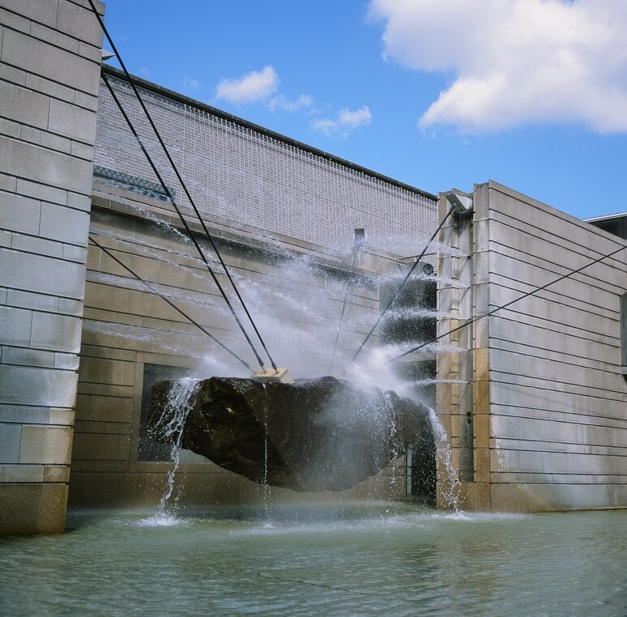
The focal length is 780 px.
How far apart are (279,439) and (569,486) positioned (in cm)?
825

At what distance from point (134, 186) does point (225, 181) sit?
7.50 ft

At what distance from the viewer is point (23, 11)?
9.23m

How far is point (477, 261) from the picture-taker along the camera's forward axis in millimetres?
15023

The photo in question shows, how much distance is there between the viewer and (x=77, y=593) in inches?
197

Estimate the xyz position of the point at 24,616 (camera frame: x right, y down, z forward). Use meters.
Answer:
(-1.58, 1.68, 4.26)

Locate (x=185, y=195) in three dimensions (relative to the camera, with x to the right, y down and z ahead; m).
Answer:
(-2.59, -2.30, 15.86)

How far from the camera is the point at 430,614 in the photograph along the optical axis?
451cm

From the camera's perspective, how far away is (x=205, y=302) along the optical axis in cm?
1595

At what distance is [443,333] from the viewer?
15133mm

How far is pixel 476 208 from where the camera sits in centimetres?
1516

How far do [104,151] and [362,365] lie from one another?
8070mm

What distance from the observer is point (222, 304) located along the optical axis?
16.2 metres

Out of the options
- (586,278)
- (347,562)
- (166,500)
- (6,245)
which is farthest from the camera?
(586,278)

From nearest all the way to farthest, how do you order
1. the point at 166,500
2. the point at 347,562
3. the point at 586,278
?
1. the point at 347,562
2. the point at 166,500
3. the point at 586,278

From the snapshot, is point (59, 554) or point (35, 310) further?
point (35, 310)

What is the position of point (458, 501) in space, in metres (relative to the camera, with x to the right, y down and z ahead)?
(2.68, 3.55, 14.36)

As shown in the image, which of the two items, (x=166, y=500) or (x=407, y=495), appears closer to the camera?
(x=166, y=500)

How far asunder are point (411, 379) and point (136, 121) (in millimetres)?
9620

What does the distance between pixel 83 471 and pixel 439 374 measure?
22.3 feet

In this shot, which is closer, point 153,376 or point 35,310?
point 35,310

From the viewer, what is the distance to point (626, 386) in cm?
1817

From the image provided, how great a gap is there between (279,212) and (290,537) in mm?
9913
